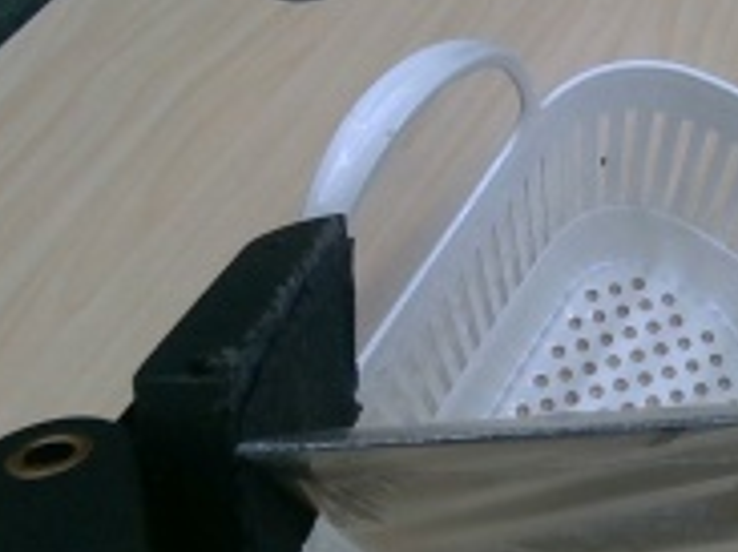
1. Tell me the distance from the viewpoint to point (x=34, y=545).
0.064 m
2. Need the closer of point (x=659, y=42) and the basket at (x=703, y=159) to the camera.
the basket at (x=703, y=159)
3. how far is it point (x=207, y=74) to the basket at (x=703, y=159)
0.217 m
4. For this image, determine the depth of point (x=235, y=130).
0.361 m
